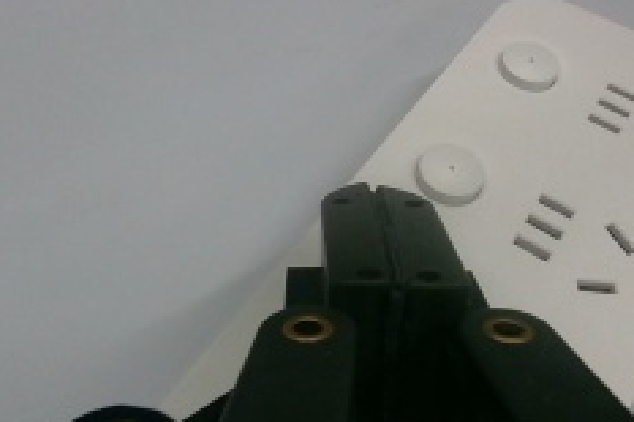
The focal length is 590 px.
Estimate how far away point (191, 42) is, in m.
0.192
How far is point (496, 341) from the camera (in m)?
0.075
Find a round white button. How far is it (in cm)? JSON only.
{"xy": [450, 175], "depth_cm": 12.8}
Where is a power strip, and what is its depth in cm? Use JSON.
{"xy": [564, 142], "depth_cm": 13.6}
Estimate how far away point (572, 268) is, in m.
0.119
